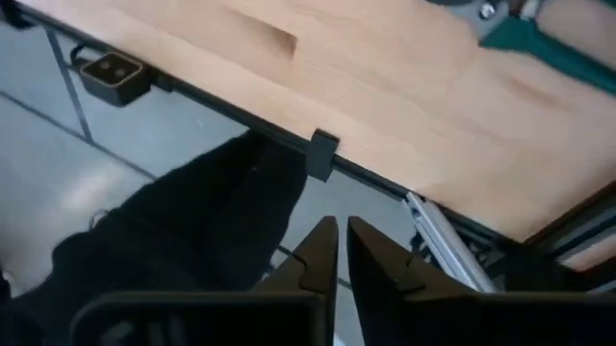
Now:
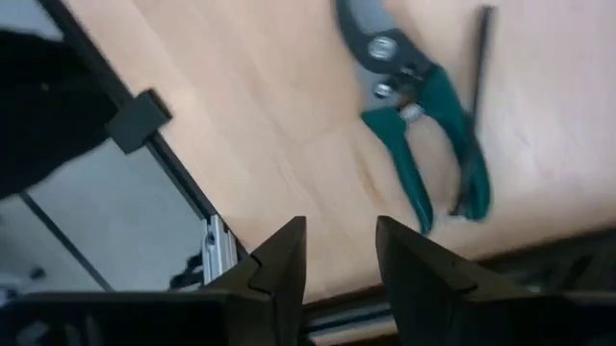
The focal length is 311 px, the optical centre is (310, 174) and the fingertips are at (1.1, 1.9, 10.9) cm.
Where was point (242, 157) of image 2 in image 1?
[403, 138]
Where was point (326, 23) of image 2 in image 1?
out of view
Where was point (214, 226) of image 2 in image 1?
[412, 202]
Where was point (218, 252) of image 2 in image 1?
[426, 219]
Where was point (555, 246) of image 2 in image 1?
out of view
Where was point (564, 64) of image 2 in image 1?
out of view
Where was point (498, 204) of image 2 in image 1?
out of view
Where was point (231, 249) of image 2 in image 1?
[438, 214]
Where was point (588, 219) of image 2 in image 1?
out of view
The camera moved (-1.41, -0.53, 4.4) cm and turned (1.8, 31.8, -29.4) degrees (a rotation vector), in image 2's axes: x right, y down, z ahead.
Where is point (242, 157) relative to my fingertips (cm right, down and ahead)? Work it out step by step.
In image 1: (403, 138)
Lens distortion: small
Corrected for the turn = (403, 138) rotated by (-1.8, -31.8, 29.4) degrees = (237, 154)
Disparity in x = 237 − 242 = -5 px, too small to triangulate
Estimated depth ≈ 23.8 cm
Right of the camera = (x − centre x) × depth / focal length = (242 − 310) × 23.8 / 311 = -5.2 cm
Down from the camera = (y − centre y) × depth / focal length = (157 − 174) × 23.8 / 311 = -1.3 cm
Offset = (right, down, depth) − fingertips = (-5.2, -1.3, 23.8) − (1.1, 1.9, 10.9) = (-6.3, -3.2, 12.9) cm
Between the fingers? no
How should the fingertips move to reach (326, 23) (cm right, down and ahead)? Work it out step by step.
In image 1: out of view, so can't triangulate
Estimated depth ≈ 18.0 cm
Right of the camera = (x − centre x) × depth / focal length = (326 − 310) × 18.0 / 311 = 0.9 cm
Down from the camera = (y − centre y) × depth / focal length = (23 − 174) × 18.0 / 311 = -8.7 cm
Offset = (right, down, depth) − fingertips = (0.9, -8.7, 18.0) − (1.1, 1.9, 10.9) = (-0.2, -10.6, 7.1) cm
Between the fingers? no
